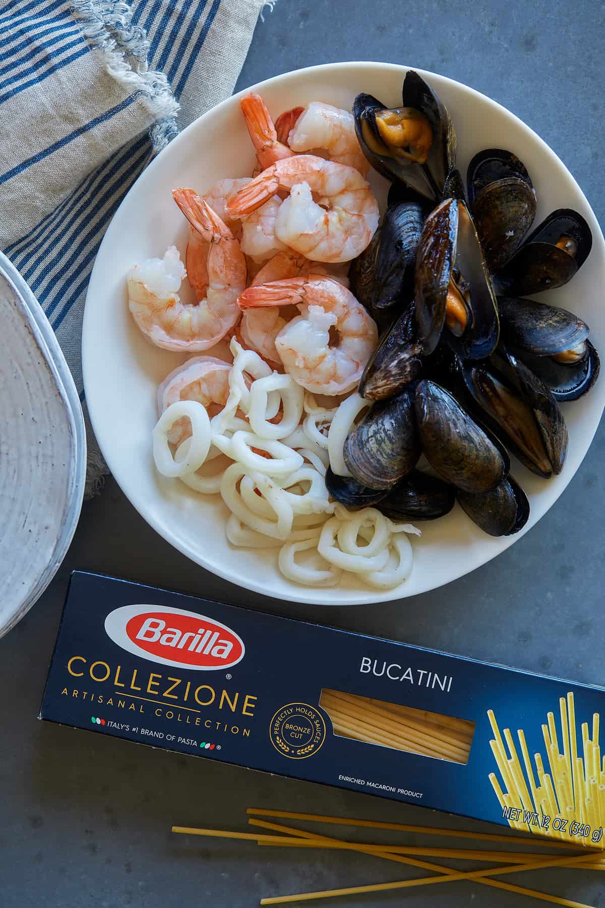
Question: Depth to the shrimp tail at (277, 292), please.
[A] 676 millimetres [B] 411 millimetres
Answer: B

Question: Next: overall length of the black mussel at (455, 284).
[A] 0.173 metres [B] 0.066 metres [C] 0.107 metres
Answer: B

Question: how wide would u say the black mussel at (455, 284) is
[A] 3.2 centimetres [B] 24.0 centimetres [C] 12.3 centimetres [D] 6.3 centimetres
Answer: A

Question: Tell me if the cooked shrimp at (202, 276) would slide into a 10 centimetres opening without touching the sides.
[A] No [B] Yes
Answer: B

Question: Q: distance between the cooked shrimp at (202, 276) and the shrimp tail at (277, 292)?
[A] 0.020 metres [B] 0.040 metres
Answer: B

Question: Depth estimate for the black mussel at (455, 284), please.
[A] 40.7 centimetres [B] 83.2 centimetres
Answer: A

